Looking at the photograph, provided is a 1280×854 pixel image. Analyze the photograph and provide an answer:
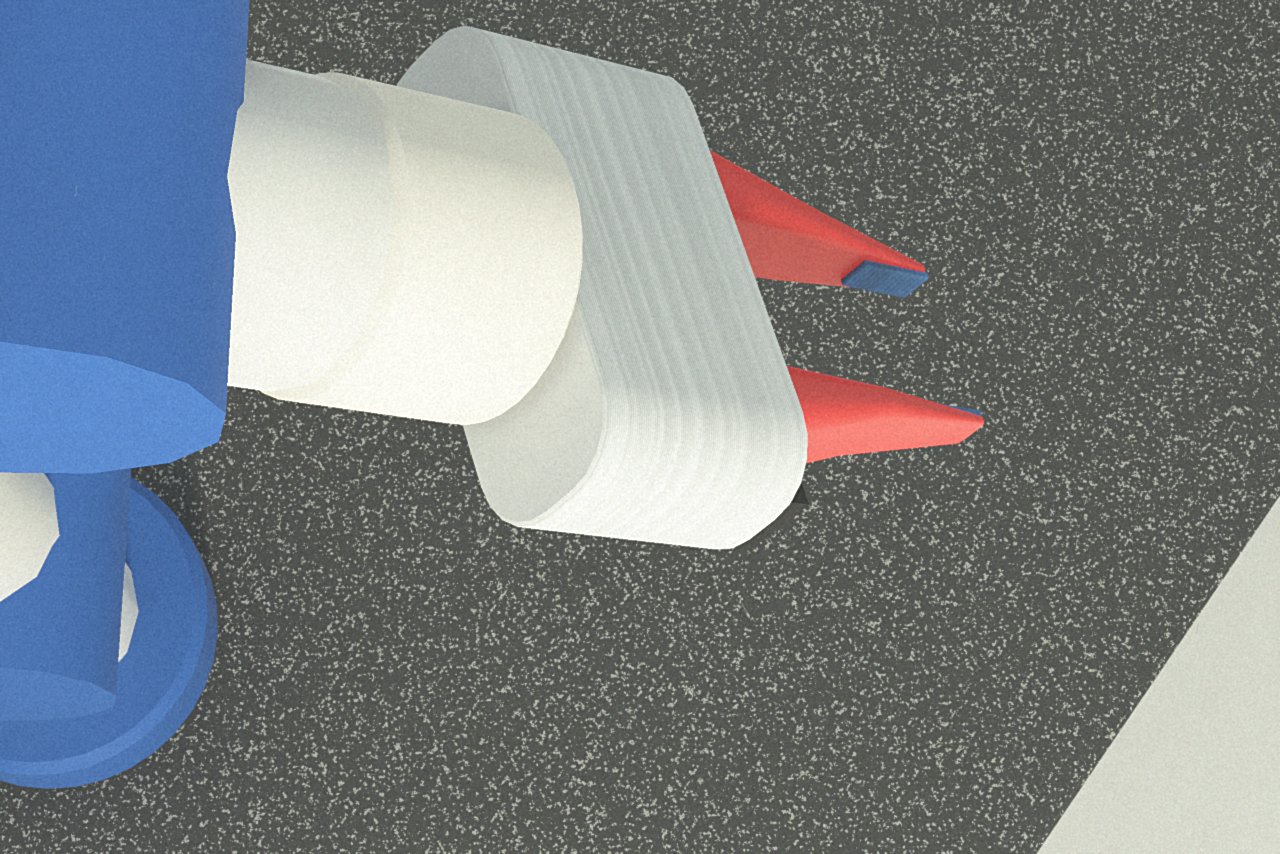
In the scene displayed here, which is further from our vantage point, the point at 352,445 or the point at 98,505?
the point at 352,445

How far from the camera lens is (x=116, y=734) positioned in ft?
3.600

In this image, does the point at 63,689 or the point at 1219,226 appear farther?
the point at 1219,226

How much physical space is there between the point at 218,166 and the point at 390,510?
0.551 meters

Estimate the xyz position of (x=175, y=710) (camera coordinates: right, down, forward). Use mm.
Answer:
(-169, 103, 1111)

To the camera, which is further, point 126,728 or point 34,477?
point 126,728

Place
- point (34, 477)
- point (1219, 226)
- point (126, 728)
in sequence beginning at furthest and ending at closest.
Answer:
point (1219, 226), point (126, 728), point (34, 477)

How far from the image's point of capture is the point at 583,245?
0.694m

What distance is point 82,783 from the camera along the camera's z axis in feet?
3.678

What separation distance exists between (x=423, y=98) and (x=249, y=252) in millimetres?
70

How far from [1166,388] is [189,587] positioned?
1.234ft

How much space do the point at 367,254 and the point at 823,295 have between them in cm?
55.4

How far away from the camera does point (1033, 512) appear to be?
1.154 meters

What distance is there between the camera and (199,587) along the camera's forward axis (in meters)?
1.115

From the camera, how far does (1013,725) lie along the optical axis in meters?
1.130

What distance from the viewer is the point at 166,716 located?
110.5 cm

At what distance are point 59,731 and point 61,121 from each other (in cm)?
55.0

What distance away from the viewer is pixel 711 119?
1202 mm

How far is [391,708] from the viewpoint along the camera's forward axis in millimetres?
1135

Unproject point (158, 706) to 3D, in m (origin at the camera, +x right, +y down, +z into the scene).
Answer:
(-0.173, 0.101, 1.101)

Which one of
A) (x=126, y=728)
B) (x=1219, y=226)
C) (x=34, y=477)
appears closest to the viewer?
(x=34, y=477)

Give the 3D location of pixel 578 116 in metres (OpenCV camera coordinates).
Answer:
(-0.014, -0.073, 0.720)

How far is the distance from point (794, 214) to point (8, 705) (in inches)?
15.24
